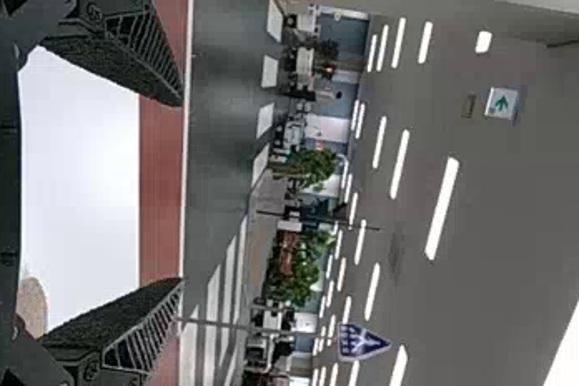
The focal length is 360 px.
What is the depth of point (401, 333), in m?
5.336
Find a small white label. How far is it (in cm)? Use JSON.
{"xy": [503, 100], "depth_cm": 294.0}
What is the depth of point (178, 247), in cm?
340.0
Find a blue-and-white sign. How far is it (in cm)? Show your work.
Location: (360, 345)
Edges: (340, 342), (390, 342)
Size in the image = 390 - 340 = 50 px
Actual size ≈ 48.5 cm
Distance = focal length * actual size / size in the image = 360 * 48.5 / 50 = 349.2 cm
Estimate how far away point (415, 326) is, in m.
4.842
